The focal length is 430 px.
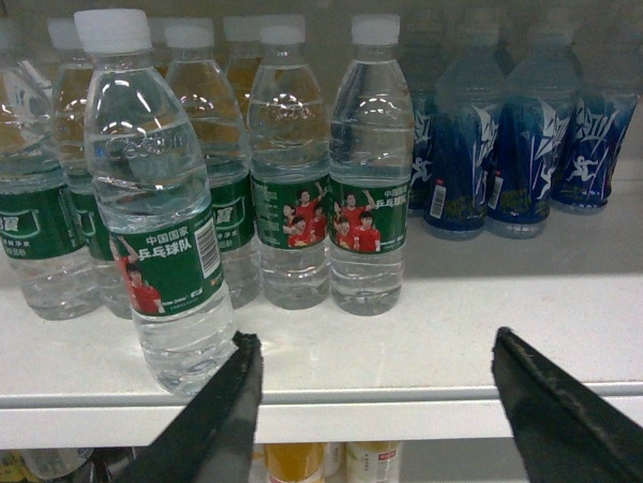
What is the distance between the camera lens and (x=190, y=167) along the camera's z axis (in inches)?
9.24

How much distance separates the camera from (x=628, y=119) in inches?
18.23

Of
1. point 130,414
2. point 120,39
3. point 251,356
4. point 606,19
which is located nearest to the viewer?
point 251,356

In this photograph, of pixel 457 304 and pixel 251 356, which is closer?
pixel 251 356

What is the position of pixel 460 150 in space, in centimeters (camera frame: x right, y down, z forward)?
(14.0, -9.1, 42.9)

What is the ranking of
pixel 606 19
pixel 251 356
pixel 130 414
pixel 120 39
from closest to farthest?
pixel 251 356
pixel 120 39
pixel 130 414
pixel 606 19

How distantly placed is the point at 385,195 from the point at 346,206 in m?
0.029

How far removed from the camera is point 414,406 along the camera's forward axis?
11.26 inches

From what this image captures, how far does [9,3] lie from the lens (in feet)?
1.587

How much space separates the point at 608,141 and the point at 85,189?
0.524 meters

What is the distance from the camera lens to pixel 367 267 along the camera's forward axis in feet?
1.099

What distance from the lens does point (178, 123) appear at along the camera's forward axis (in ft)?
0.754

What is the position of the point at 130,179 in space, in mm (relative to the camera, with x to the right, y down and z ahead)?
(-96, -31, 219)

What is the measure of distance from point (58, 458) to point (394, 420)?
1.218ft

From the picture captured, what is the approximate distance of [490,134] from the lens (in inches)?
16.76

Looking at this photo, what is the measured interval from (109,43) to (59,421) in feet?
0.792

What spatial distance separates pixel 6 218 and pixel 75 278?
66mm

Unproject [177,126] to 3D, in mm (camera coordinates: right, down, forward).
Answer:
(-76, -61, 229)

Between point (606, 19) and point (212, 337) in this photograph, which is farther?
point (606, 19)

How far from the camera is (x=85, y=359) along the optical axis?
324 millimetres

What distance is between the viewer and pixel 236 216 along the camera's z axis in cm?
33.2

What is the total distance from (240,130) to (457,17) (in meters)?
0.307

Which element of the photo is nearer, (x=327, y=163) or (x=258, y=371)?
(x=258, y=371)
